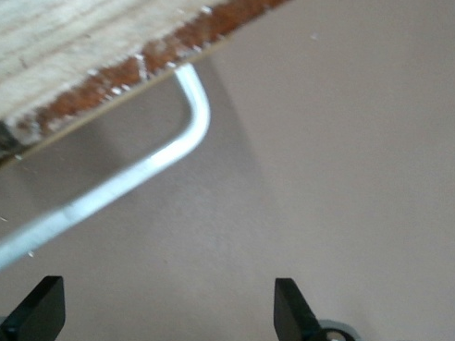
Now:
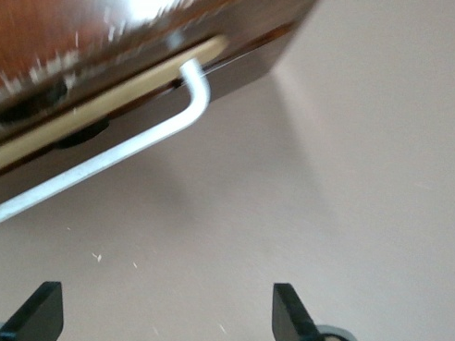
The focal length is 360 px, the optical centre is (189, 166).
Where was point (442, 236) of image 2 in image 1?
[330, 99]
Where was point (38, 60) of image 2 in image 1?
moved
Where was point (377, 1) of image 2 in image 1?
out of view
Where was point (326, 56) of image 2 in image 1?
out of view
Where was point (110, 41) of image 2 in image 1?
moved
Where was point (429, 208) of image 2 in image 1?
[320, 69]
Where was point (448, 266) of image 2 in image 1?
[334, 131]
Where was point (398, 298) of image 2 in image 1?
[286, 167]
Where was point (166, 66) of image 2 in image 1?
moved
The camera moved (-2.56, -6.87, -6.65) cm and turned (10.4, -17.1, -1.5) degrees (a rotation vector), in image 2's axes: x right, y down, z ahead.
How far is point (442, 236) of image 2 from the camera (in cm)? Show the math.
In image 1: (330, 99)
Lens distortion: small
Corrected for the turn = (330, 99) rotated by (-10.4, 17.1, 1.5) degrees = (472, 165)
Disparity in y = 165 - 236 = -71 px
Pixels from centre = 165 - 166 = -1 px
Depth = (focal length × move down - pixels from centre × move ahead) / disparity = (360 × (-6.87) - (-1) × (-6.65)) / (-71) = (-2473.2 - 6.65) / (-71) = -2479.85 / (-71) = 34.9 cm
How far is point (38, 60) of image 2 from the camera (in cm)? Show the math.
In image 1: it moved, so can't triangulate
Estimated depth ≈ 14.2 cm
